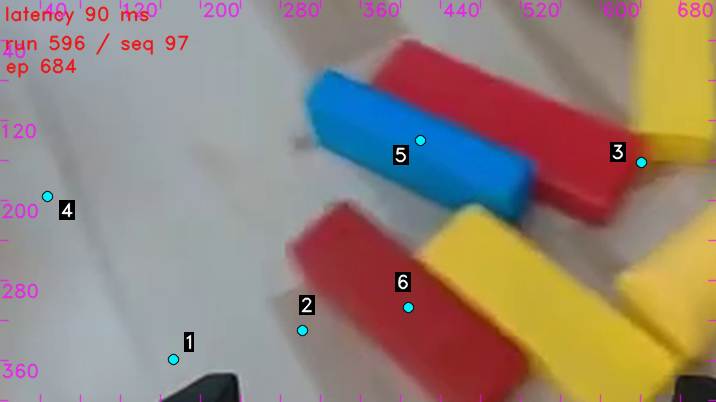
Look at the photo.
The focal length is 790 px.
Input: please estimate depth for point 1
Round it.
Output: ~24cm
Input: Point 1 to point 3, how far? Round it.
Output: ~16cm
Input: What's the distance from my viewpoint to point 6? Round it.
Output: ~22cm
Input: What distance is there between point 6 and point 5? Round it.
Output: ~5cm
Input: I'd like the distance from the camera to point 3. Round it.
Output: ~24cm
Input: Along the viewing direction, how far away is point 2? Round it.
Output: ~24cm
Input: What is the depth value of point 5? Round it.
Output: ~24cm
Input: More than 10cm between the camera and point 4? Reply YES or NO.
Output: YES
